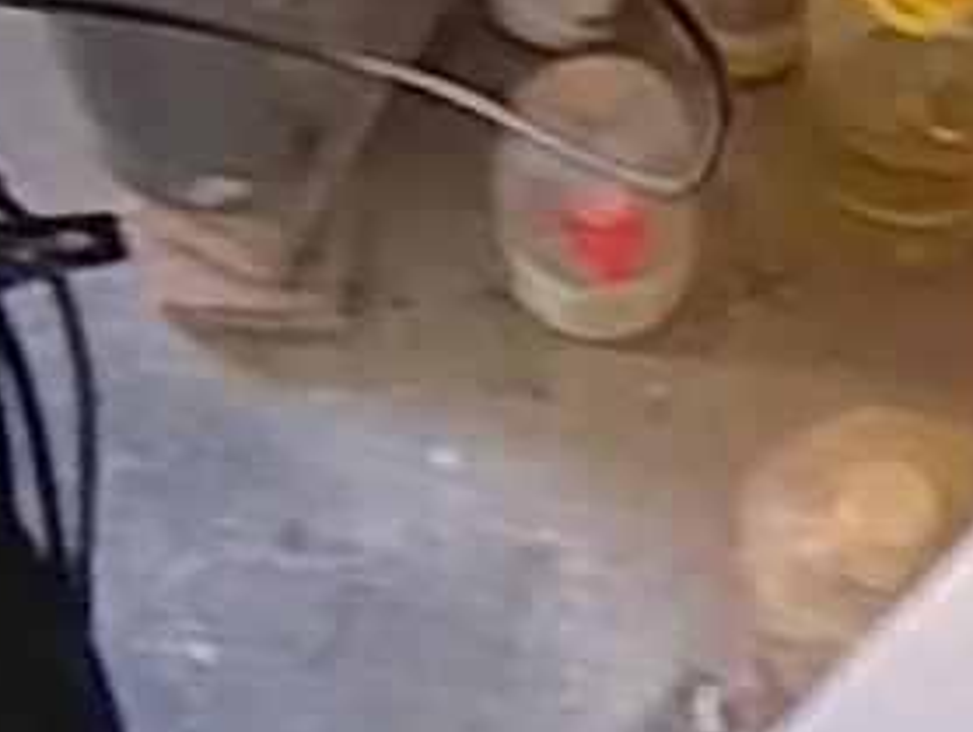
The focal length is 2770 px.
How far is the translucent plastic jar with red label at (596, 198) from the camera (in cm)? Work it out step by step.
Edges: (596, 52), (596, 345)
Actual size ≈ 17.1 cm
Size in the image = 345 - 52 = 293 px
Distance from the camera = focal length · actual size / size in the image = 2770 · 17.1 / 293 = 161.7 cm
